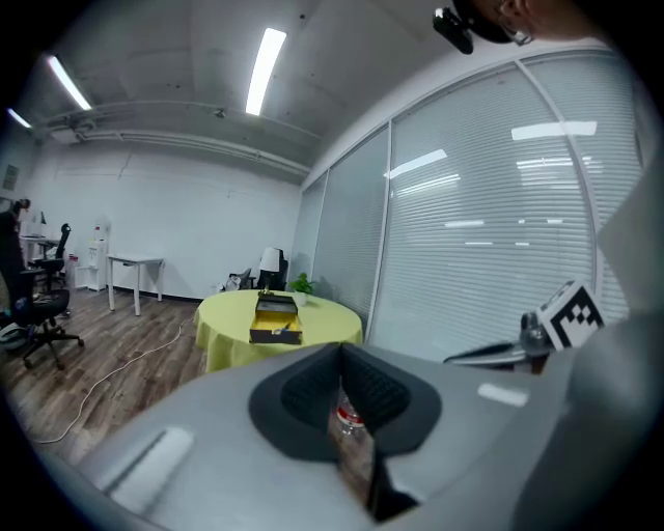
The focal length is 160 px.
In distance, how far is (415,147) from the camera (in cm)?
85.7

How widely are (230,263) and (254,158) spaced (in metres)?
1.955

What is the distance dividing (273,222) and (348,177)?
1936 millimetres

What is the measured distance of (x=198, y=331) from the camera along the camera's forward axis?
55.0 centimetres

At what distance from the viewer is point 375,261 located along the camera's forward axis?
1.106 m

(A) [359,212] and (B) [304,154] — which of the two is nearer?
(A) [359,212]

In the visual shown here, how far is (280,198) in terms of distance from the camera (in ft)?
9.785

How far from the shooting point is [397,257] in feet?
3.082

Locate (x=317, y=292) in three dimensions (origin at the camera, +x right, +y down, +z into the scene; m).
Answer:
(-0.188, 0.326, 1.790)

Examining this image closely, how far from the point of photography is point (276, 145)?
254.7 centimetres

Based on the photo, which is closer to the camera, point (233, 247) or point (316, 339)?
point (316, 339)

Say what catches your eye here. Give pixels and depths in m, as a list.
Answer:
- box (275, 317): 0.738 m

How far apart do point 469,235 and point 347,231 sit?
1023 mm

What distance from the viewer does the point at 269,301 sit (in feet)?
2.728

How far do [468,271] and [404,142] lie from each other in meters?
1.024

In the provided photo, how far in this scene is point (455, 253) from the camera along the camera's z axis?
0.638m

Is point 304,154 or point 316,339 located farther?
point 304,154

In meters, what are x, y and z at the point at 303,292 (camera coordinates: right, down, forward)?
(-0.219, 0.200, 1.092)
